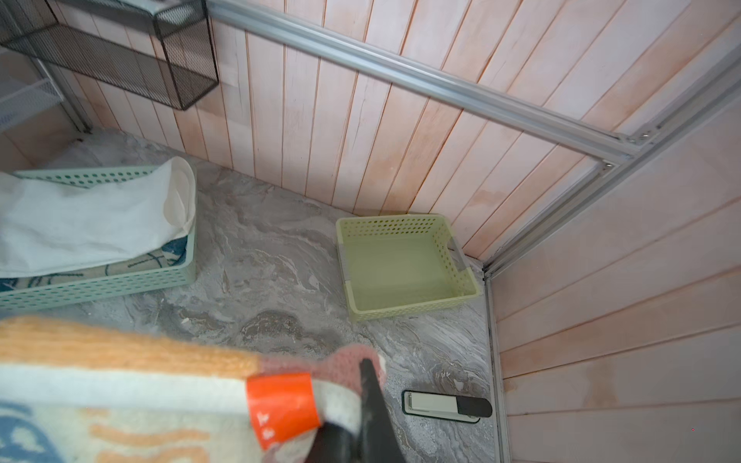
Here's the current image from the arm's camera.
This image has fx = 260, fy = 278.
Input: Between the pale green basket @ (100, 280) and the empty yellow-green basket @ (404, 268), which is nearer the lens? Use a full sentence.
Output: Between the pale green basket @ (100, 280) and the empty yellow-green basket @ (404, 268), the nearer to the camera turns out to be the pale green basket.
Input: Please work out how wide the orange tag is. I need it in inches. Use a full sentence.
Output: The orange tag measures 0.7 in across.
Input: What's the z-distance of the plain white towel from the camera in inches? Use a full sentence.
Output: The distance between the lens and the plain white towel is 19.6 in.
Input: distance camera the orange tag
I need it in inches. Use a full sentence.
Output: The camera depth at the orange tag is 2.5 in.
